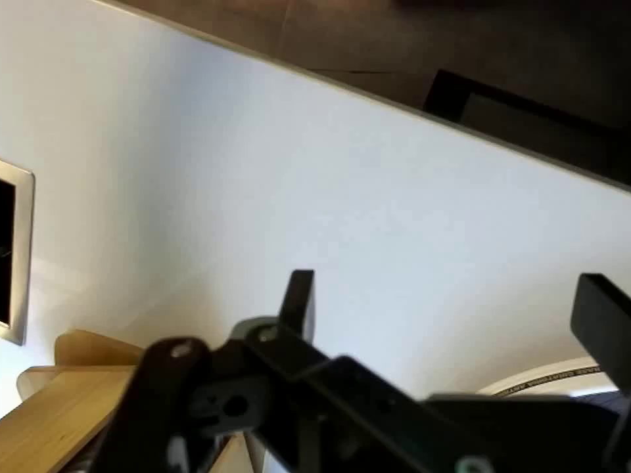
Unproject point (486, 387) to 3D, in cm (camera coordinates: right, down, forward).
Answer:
(12.9, 11.4, 35.6)

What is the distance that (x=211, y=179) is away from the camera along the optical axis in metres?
0.38

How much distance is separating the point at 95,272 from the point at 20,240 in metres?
0.08

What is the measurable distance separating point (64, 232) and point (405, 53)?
0.81 meters

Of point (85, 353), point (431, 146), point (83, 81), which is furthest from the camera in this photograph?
point (85, 353)

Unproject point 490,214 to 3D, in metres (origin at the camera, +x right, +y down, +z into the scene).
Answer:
(0.118, -0.015, 0.317)

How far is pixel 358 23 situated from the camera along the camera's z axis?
102.9 cm

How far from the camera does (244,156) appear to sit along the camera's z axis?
36.1 cm

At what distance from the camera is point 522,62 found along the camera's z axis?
95.6 centimetres

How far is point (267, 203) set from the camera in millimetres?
367

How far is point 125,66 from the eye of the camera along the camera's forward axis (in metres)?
0.37

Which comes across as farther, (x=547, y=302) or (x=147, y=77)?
(x=147, y=77)

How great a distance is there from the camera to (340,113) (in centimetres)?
32.8

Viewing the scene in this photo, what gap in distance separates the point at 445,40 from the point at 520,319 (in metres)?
0.81

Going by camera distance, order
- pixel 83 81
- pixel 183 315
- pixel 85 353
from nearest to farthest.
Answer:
pixel 83 81 < pixel 183 315 < pixel 85 353

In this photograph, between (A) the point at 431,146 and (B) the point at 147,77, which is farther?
(B) the point at 147,77

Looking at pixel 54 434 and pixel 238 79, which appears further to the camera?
pixel 54 434

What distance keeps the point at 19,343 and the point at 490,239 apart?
0.47 meters

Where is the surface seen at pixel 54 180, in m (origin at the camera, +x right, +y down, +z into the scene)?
(-0.217, -0.047, 0.424)

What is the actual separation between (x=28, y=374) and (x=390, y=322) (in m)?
0.36

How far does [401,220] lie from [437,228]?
2.6cm

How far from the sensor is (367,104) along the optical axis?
321mm

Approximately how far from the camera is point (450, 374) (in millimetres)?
363
